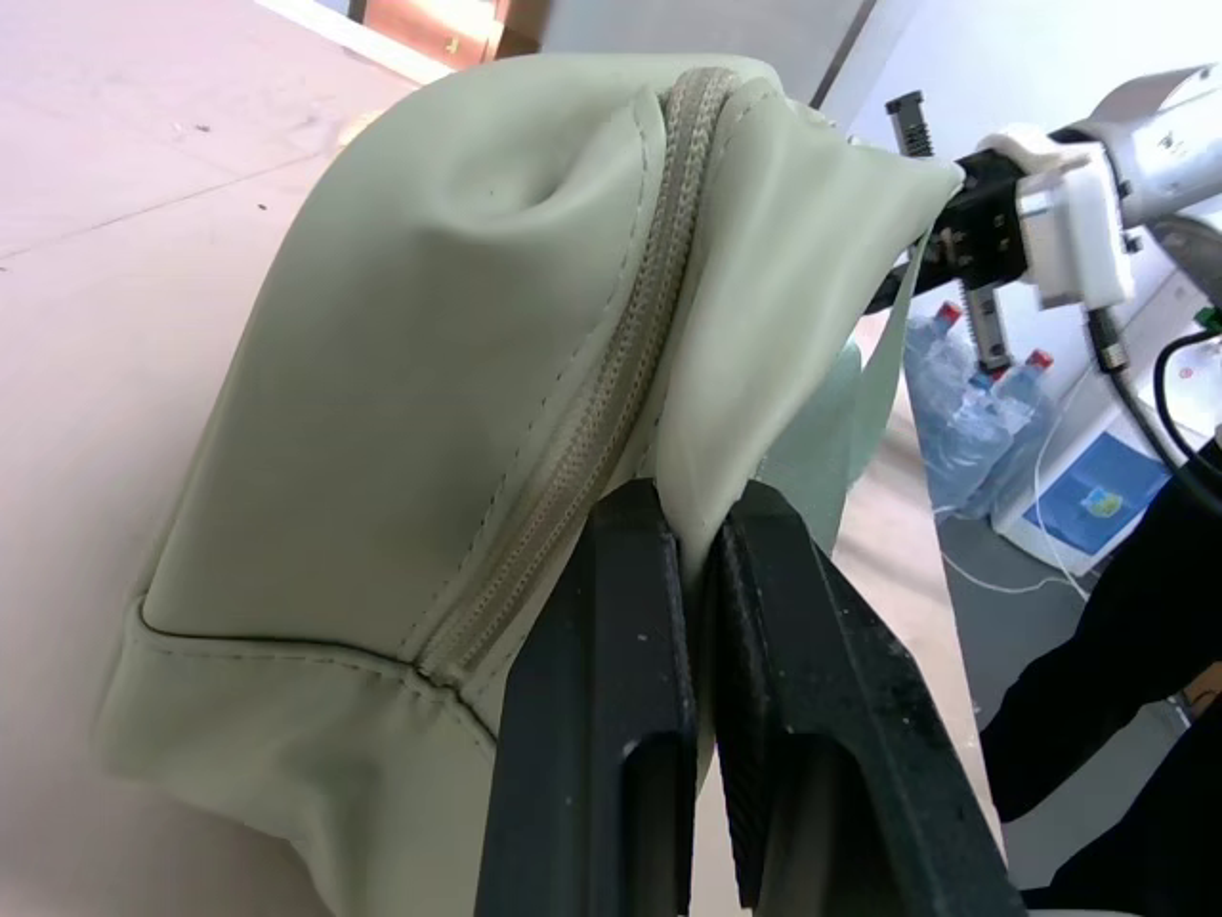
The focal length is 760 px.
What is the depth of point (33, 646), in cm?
15.9
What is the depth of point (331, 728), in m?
0.12
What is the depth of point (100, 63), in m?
0.40
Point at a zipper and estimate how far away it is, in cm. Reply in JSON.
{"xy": [579, 463], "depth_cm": 9.9}
